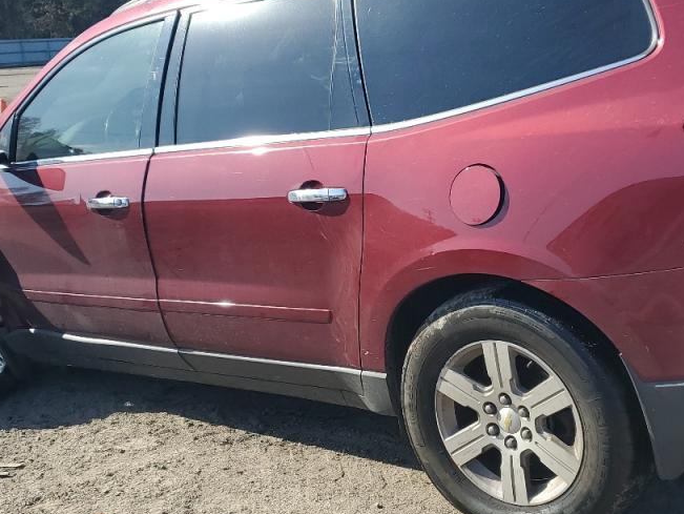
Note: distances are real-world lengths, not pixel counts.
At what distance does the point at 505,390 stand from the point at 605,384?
355 millimetres

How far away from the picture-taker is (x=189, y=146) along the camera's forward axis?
13.5 ft

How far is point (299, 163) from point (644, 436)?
1.50 metres

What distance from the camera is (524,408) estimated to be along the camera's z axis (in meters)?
3.20

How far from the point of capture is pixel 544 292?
3093 mm

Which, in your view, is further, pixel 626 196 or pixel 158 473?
pixel 158 473

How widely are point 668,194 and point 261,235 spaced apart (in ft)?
5.15

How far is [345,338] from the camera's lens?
3678 mm

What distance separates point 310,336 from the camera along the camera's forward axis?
3799 mm

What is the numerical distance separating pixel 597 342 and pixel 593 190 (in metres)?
0.47

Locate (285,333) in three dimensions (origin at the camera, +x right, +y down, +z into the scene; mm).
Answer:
(-209, 286, 3877)

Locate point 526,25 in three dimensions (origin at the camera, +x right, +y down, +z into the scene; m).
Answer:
(0.58, -0.73, 3.21)

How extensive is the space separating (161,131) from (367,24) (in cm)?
106

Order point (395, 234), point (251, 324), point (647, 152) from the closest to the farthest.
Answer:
point (647, 152) → point (395, 234) → point (251, 324)

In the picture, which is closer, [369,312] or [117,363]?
[369,312]

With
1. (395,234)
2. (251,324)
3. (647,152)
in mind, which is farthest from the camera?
(251,324)

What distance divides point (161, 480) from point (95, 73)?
5.96ft

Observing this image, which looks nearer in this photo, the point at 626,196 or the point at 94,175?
the point at 626,196

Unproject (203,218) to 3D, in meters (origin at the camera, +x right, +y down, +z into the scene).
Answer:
(-0.52, -0.15, 3.98)

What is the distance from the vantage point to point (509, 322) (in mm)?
3123

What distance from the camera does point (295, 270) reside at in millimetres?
3744

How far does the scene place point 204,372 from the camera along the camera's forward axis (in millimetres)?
4306

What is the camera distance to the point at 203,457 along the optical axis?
4.28 metres
